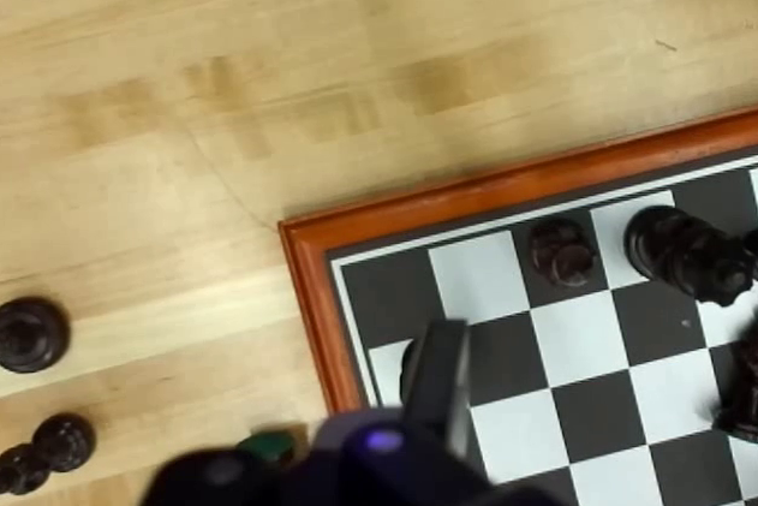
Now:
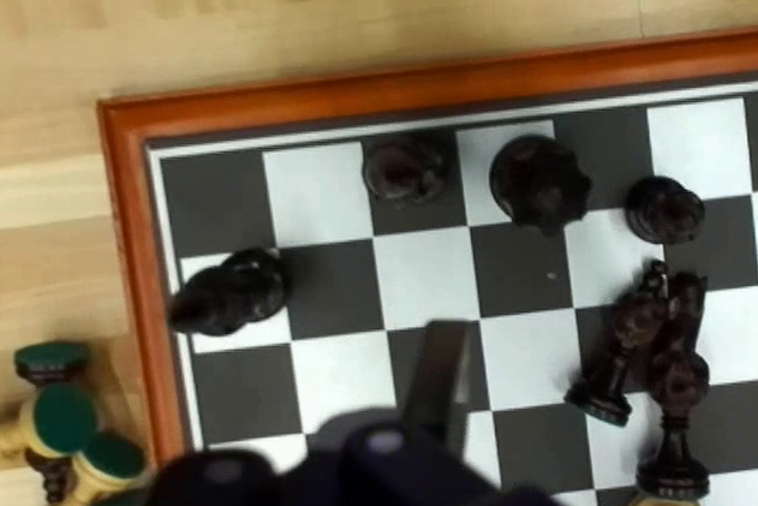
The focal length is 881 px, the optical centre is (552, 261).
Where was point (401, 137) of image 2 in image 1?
[546, 221]
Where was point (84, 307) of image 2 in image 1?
[283, 400]
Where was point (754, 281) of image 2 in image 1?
out of view
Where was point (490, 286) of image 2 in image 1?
[634, 338]
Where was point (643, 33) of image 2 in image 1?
[733, 102]
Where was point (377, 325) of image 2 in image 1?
[542, 384]
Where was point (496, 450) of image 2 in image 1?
[655, 476]
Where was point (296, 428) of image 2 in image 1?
hidden
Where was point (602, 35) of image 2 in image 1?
[698, 109]
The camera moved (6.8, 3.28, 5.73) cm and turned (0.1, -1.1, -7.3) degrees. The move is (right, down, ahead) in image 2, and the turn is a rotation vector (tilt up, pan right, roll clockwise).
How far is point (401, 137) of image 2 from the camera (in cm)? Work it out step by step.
Match in image 1: (546, 221)
Lens distortion: small
Without the rotation = (546, 221) rotated by (-0.1, 1.1, 7.3) degrees = (568, 223)
Parallax in x = 568 - 401 = 167 px
Pixels from centre = 568 - 552 = 16 px
Depth = (focal length · move right - pixels from centre · move ahead) / parallax = (881 · 6.8 - 16 · 5.73) / 167 = (5990.8 - 91.68) / 167 = 5899.12 / 167 = 35.3 cm
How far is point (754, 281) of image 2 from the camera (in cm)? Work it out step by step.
Match in image 1: out of view, so can't triangulate
Depth ≈ 37.3 cm
